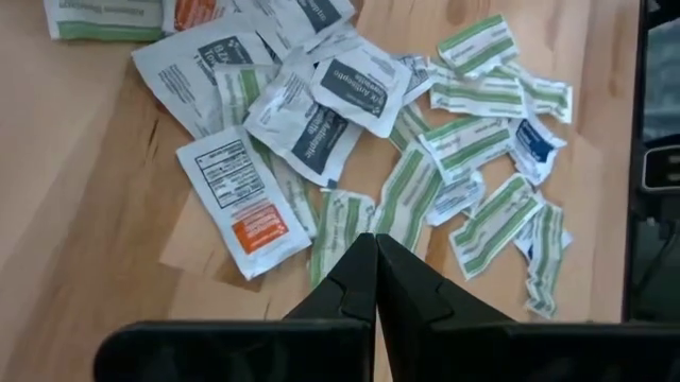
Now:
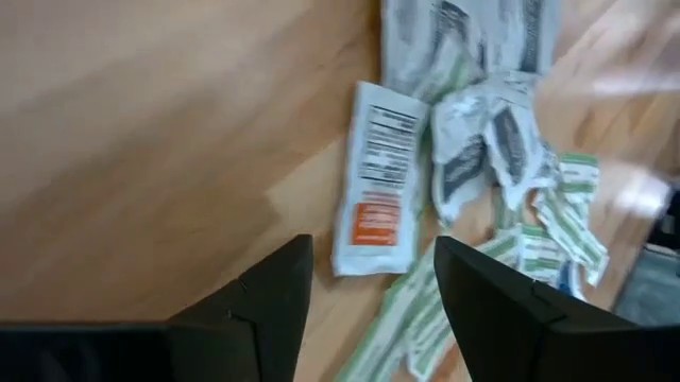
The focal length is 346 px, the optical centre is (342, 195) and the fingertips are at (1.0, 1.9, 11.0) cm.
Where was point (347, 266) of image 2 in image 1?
[256, 269]
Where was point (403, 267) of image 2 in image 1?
[307, 241]
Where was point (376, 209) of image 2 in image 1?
[253, 218]
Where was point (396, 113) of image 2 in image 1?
[219, 148]
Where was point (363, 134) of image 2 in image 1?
[203, 180]
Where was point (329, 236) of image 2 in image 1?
[230, 258]
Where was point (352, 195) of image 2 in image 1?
[223, 223]
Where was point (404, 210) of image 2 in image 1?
[278, 204]
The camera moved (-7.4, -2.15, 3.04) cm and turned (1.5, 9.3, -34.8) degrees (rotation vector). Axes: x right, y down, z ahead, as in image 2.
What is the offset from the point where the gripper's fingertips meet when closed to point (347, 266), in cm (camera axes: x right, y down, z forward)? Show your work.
Same point in image 1: (256, 269)
Lens distortion: small
Corrected for the turn = (256, 269) rotated by (-1.5, -9.3, 34.8) degrees = (164, 199)
Disparity in x = 164 − 347 = -183 px
Pixels from centre = 164 − 342 = -178 px
Depth = (focal length × move right − pixels from centre × move ahead) / disparity = (346 × (-7.4) − (-178) × 3.04) / (-183) = (-2560.4 − (-541.12)) / (-183) = -2019.28 / (-183) = 11.0 cm
Right of the camera = (x − centre x) × depth / focal length = (347 − 342) × 11.0 / 346 = 0.2 cm
Down from the camera = (y − centre y) × depth / focal length = (266 − 195) × 11.0 / 346 = 2.3 cm
From the fingertips = (right, down, depth) − fingertips = (0.2, 2.3, 11.0) − (1.0, 1.9, 11.0) = (-0.8, 0.4, 0.0) cm
Is that point where the fingertips would close? yes
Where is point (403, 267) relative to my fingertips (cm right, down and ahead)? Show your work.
Same point in image 1: (307, 241)
Lens distortion: small
Corrected for the turn = (307, 241) rotated by (-1.5, -9.3, 34.8) degrees = (228, 205)
Disparity in x = 228 − 403 = -175 px
Pixels from centre = 228 − 342 = -114 px
Depth = (focal length × move right − pixels from centre × move ahead) / disparity = (346 × (-7.4) − (-114) × 3.04) / (-175) = (-2560.4 − (-346.56)) / (-175) = -2213.84 / (-175) = 12.7 cm
Right of the camera = (x − centre x) × depth / focal length = (403 − 342) × 12.7 / 346 = 2.2 cm
Down from the camera = (y − centre y) × depth / focal length = (267 − 195) × 12.7 / 346 = 2.6 cm
From the fingertips = (right, down, depth) − fingertips = (2.2, 2.6, 12.7) − (1.0, 1.9, 11.0) = (1.2, 0.7, 1.7) cm
Is that point where the fingertips would close? maybe
